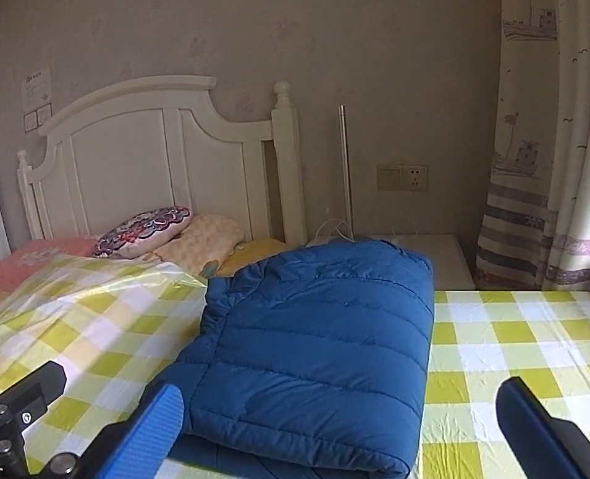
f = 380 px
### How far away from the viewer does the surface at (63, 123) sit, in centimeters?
144.7 centimeters

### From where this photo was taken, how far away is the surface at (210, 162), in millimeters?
1328 millimeters

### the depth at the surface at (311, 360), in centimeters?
31.0 centimeters

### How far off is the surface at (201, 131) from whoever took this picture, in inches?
51.2 inches

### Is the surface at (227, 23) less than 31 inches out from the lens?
no

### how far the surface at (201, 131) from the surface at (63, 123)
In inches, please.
29.7 inches

